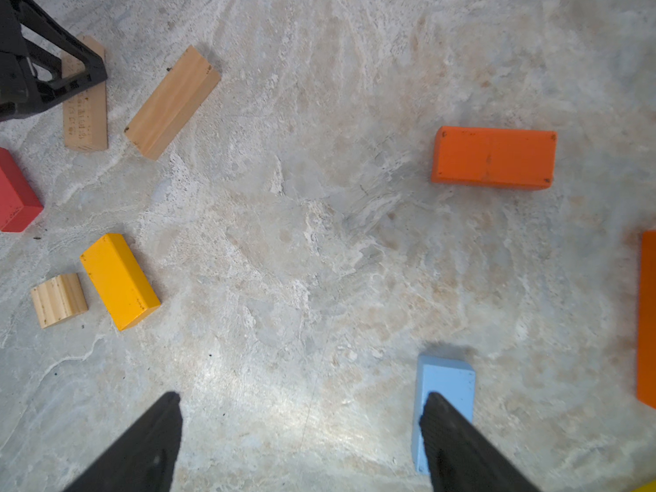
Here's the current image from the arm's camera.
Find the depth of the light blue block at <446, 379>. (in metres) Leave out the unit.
0.185
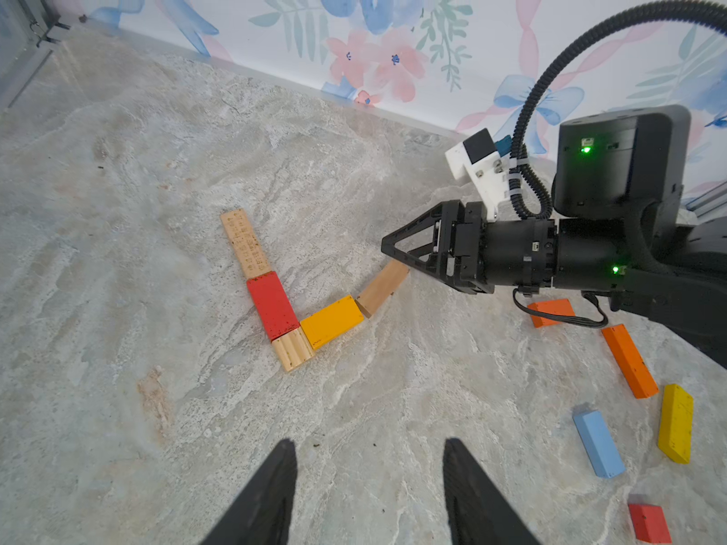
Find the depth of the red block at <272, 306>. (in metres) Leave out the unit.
0.293
